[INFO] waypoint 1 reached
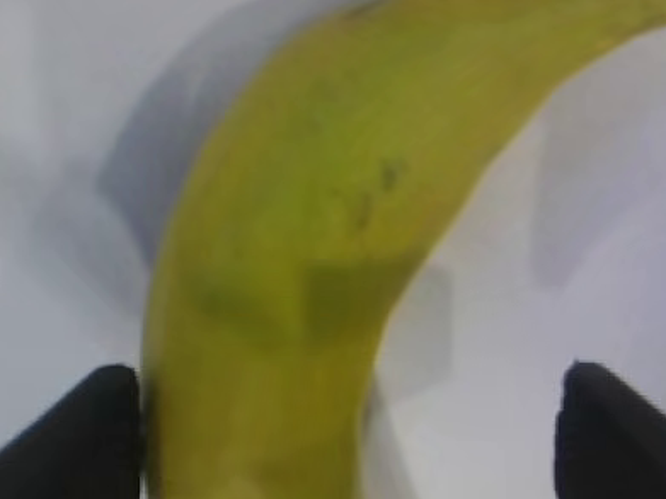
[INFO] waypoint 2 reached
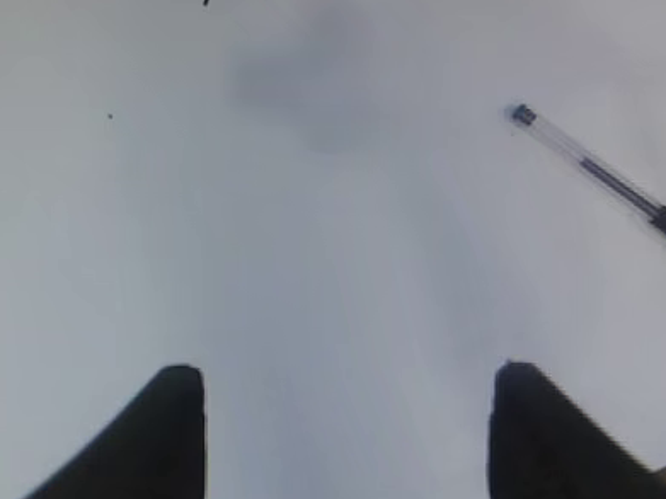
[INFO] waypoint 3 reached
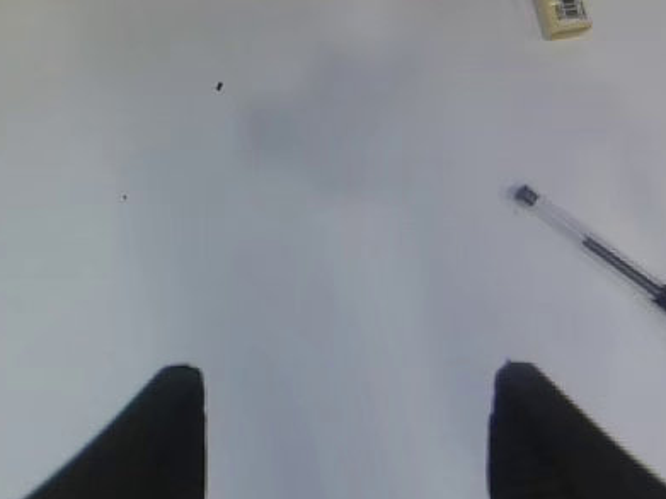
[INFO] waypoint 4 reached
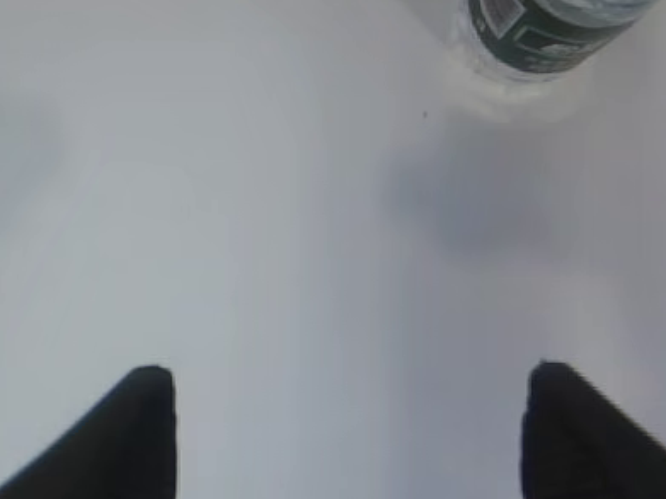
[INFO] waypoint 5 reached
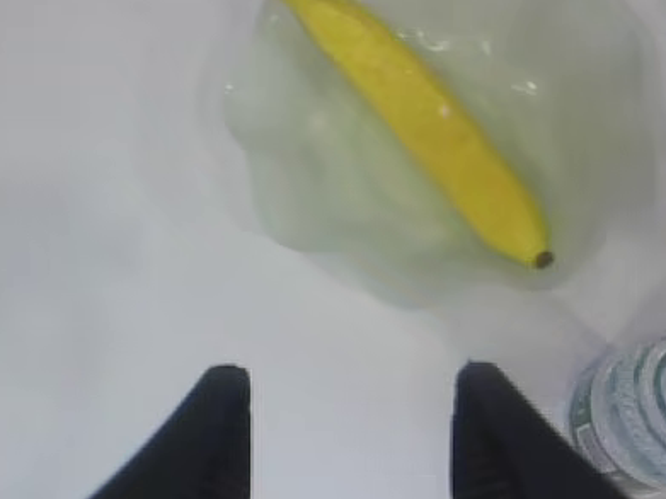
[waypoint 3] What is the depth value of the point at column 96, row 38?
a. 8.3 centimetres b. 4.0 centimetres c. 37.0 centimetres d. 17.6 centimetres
c
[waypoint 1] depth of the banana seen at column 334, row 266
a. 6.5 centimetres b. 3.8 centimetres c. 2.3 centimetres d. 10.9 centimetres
d
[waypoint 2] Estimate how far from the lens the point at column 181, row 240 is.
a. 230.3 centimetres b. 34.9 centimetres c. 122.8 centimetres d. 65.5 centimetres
b
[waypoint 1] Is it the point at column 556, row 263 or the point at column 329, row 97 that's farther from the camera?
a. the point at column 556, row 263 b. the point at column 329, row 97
a
